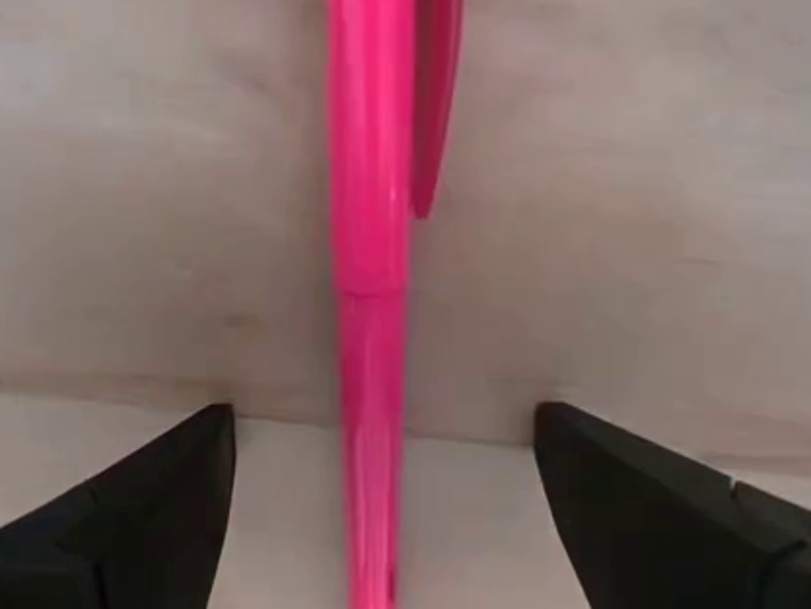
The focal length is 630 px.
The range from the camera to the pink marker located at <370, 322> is ninety-five millimetres.
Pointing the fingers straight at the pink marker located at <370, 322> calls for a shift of five millimetres to the left and twenty-four millimetres up.
